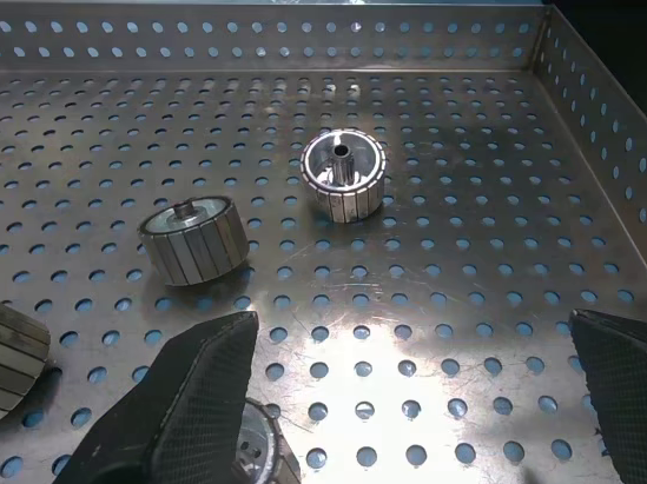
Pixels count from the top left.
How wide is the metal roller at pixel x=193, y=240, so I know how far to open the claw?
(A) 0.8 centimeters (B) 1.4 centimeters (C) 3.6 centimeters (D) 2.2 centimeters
(C)
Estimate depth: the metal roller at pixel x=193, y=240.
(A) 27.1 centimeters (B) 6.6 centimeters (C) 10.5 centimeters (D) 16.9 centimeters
(D)
